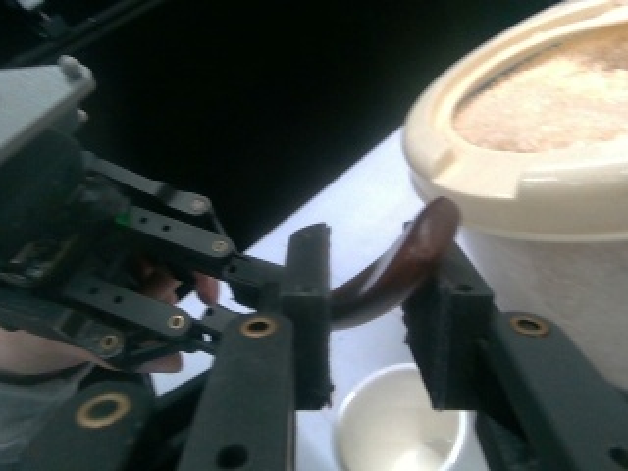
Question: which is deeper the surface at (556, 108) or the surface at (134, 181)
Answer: surface at (556, 108)

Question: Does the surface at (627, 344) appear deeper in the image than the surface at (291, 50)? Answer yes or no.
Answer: No.

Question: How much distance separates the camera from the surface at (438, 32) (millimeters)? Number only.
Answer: 1349

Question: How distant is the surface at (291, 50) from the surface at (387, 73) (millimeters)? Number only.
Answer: 329

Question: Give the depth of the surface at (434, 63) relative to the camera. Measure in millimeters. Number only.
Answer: 1389

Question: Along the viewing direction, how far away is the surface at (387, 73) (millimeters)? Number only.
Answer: 1321

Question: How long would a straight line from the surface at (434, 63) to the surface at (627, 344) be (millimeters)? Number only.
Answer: 1391

